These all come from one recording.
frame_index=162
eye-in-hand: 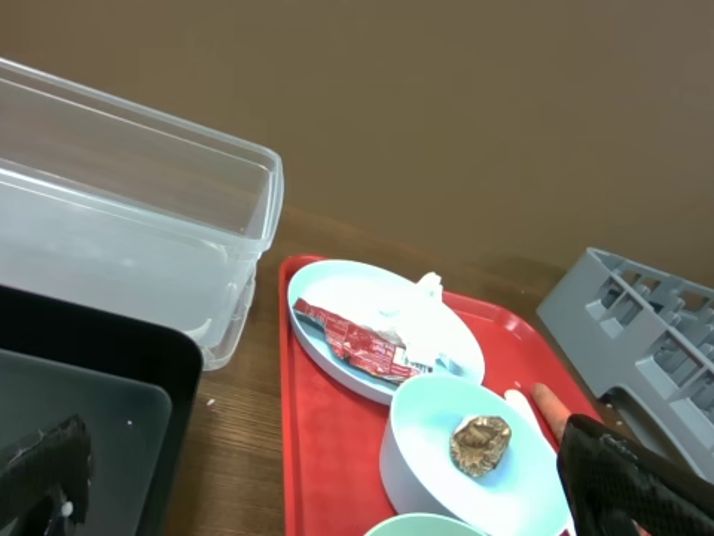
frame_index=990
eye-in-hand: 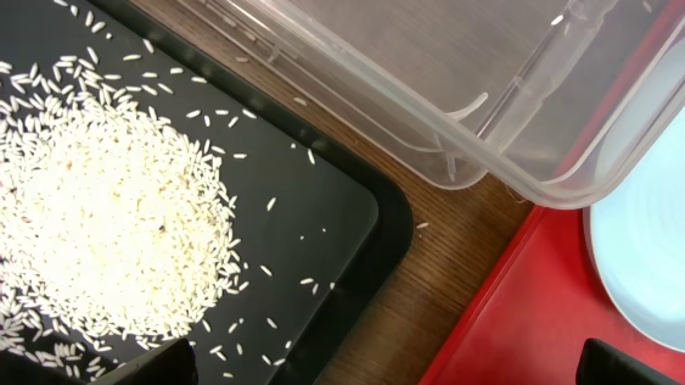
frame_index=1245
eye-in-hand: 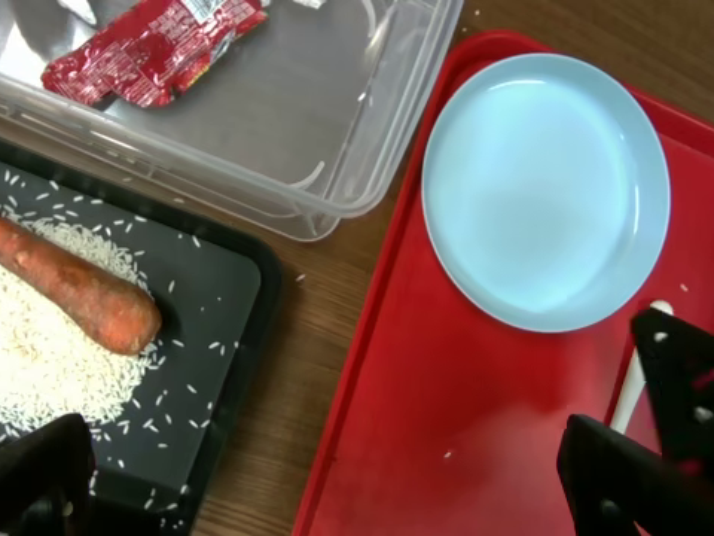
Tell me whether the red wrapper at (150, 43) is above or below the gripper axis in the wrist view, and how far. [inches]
2.7 inches up.
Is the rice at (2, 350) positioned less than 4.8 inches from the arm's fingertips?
No.
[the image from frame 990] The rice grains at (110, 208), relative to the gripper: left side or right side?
Left.
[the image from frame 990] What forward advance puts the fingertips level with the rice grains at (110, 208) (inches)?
Approximately 3.8 inches.
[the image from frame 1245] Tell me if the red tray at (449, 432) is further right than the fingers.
Yes.
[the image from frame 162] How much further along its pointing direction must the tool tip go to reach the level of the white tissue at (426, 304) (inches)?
Approximately 13.6 inches.
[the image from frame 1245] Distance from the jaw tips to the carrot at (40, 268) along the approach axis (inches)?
Approximately 6.1 inches.
